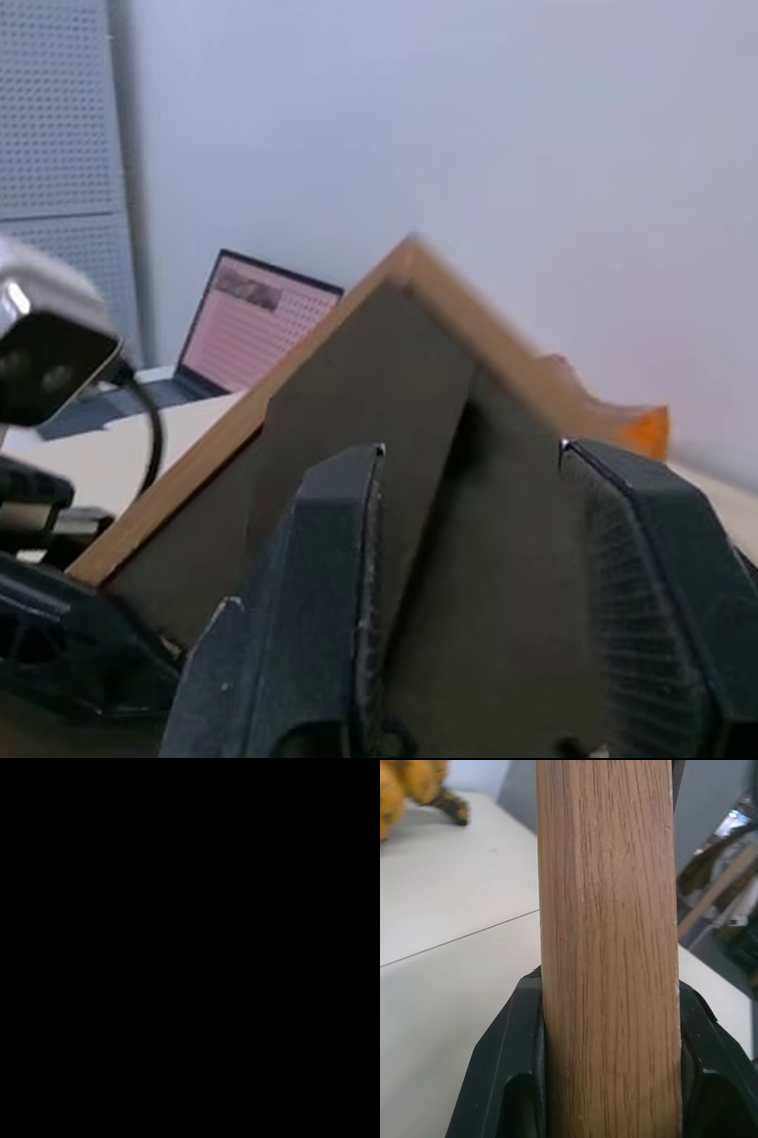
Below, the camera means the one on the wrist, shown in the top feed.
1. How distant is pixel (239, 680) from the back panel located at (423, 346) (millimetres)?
144 mm
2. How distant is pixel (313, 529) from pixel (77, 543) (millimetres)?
194 mm
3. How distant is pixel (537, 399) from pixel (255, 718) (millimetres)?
129 mm
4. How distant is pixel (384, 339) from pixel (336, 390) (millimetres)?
18 mm
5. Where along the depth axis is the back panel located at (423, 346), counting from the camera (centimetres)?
20.2 cm
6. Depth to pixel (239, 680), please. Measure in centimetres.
6.3 cm
